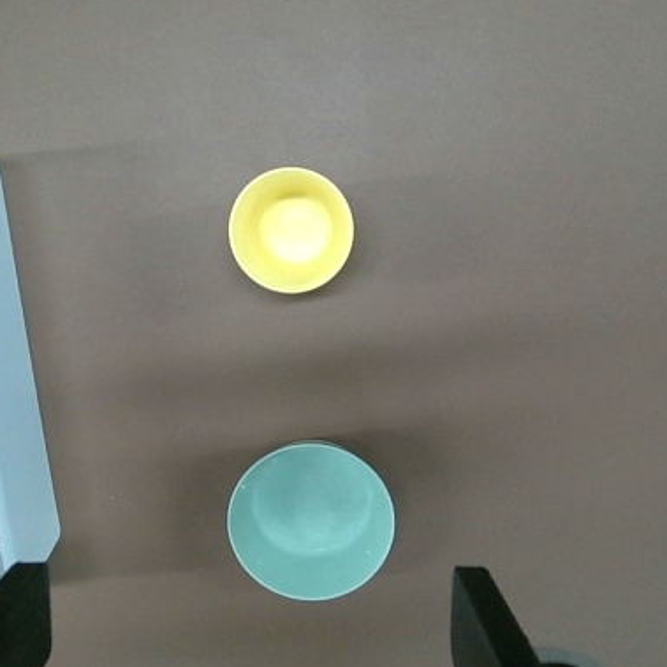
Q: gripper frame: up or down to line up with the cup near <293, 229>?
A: up
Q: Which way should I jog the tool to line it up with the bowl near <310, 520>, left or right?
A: right
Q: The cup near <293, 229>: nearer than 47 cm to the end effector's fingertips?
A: yes
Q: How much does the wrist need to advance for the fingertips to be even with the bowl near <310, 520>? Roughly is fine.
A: roughly 0.36 m
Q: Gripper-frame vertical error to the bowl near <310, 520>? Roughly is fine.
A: 0.13 m down
